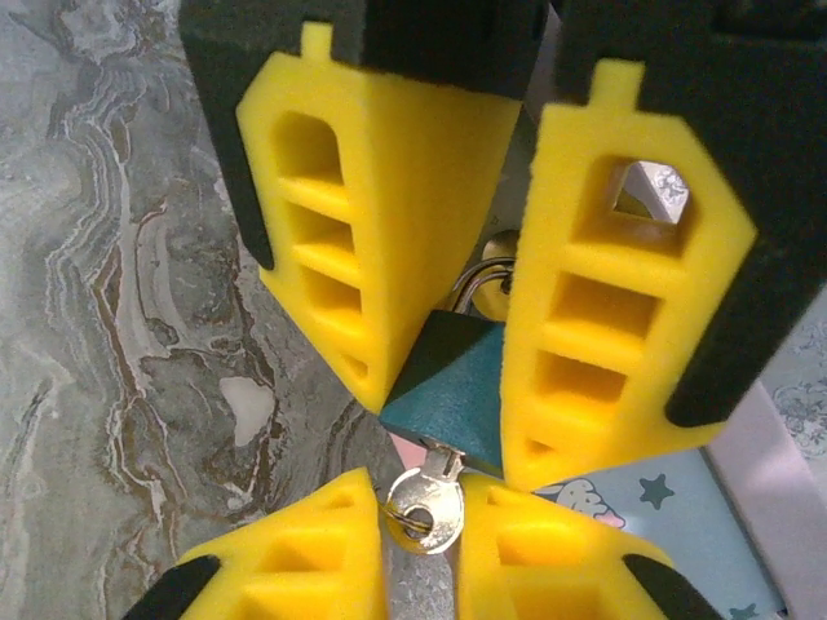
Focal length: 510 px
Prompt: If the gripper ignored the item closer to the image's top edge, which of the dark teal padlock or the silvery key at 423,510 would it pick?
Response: The silvery key

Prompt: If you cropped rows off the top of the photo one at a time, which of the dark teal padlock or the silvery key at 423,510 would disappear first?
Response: The dark teal padlock

